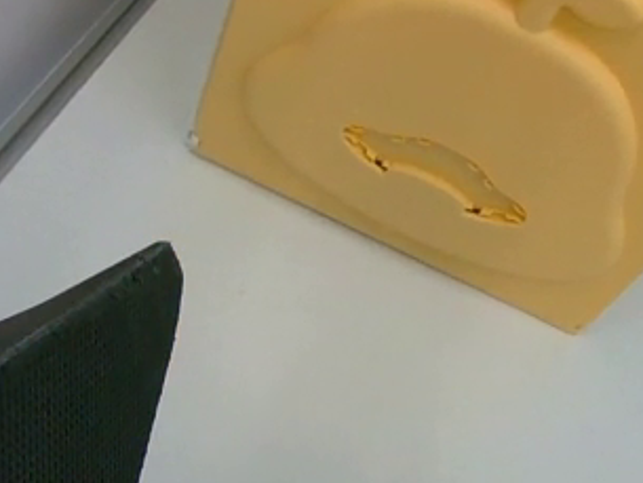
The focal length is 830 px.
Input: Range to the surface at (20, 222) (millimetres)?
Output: 587 millimetres
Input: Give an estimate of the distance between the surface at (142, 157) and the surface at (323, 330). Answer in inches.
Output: 7.6 inches
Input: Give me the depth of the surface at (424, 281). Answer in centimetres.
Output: 65.9 centimetres
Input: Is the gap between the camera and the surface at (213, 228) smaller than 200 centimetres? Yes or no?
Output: yes
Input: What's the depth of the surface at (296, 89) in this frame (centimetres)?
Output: 56.5 centimetres
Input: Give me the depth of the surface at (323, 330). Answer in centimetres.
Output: 60.6 centimetres
